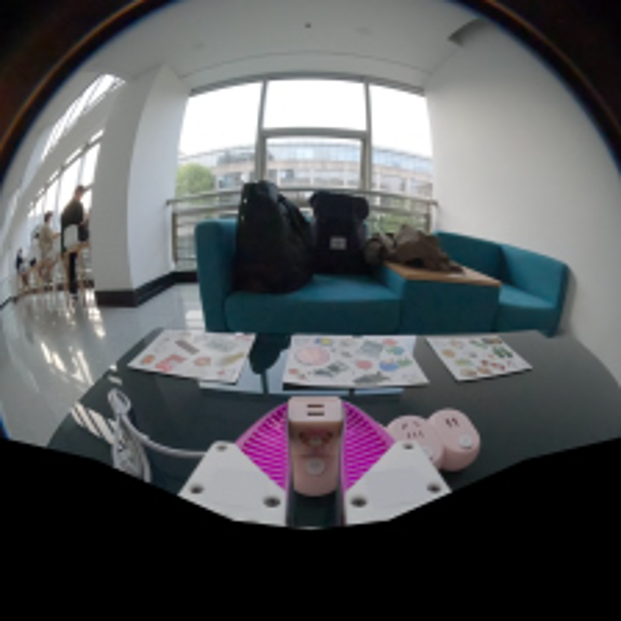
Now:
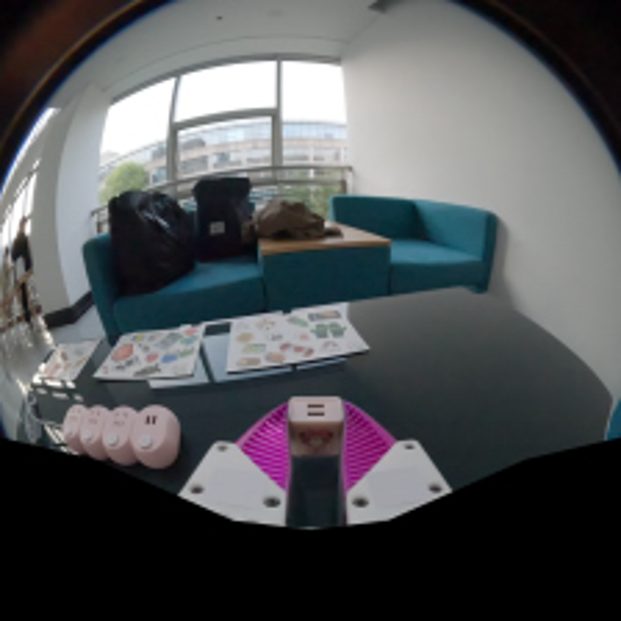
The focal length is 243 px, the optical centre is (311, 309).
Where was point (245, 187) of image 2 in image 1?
[364, 207]
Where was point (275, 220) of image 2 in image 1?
[414, 247]
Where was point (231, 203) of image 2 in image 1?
[354, 221]
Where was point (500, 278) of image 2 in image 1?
[567, 324]
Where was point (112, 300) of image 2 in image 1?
[225, 294]
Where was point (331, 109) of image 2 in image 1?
[416, 141]
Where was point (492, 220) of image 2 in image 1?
[565, 271]
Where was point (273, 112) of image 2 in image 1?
[363, 135]
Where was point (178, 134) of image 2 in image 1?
[267, 142]
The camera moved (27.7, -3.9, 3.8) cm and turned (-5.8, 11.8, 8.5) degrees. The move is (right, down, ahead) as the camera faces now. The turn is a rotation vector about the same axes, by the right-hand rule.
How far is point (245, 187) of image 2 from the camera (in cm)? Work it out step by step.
Match in image 1: (364, 207)
Lens distortion: too large to triangulate
Depth by eye ≈ 107.9 cm
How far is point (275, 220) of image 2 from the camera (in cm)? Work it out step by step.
Match in image 1: (414, 247)
Lens distortion: too large to triangulate
Depth by eye ≈ 79.3 cm
